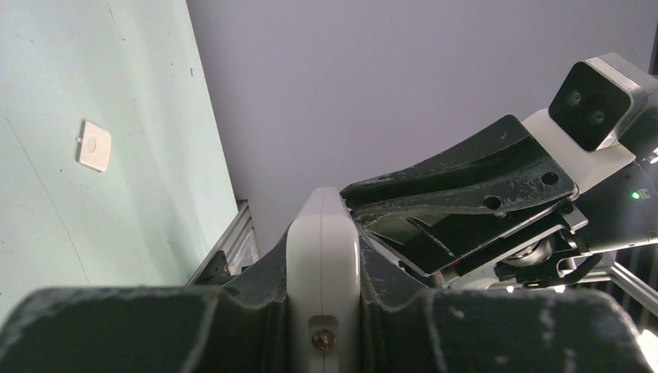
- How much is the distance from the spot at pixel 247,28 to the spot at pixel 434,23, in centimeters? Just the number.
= 38.7
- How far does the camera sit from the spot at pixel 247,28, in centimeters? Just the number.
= 69.5
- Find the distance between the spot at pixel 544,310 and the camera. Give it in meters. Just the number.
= 0.033
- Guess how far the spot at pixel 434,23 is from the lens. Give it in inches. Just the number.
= 26.8
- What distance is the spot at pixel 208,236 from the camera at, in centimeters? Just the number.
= 61.6
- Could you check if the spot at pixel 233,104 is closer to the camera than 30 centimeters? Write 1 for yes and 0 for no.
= 0
